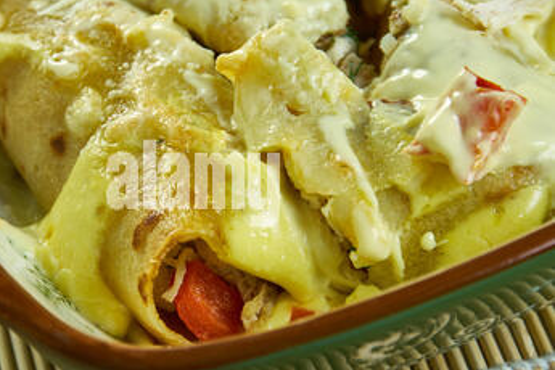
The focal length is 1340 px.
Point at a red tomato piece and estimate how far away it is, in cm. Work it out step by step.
Location: (473, 126)
Edges: (441, 158), (501, 87)
Apparent size = √((501 − 441)² + (158 − 87)²) = 93 px
Physical size ≈ 2.0 cm
Depth = focal length × physical size ÷ apparent size = 1340 × 2.0 ÷ 93 = 28.8 cm
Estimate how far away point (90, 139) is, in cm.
31.5
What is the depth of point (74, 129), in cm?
32.1
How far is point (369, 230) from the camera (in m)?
0.288
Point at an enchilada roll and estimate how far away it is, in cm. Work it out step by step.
Location: (190, 250)
Edges: (49, 214), (351, 288)
Apparent size = √((351 − 49)² + (288 − 214)²) = 311 px
Physical size ≈ 7.0 cm
Depth = focal length × physical size ÷ apparent size = 1340 × 7.0 ÷ 311 = 30.2 cm
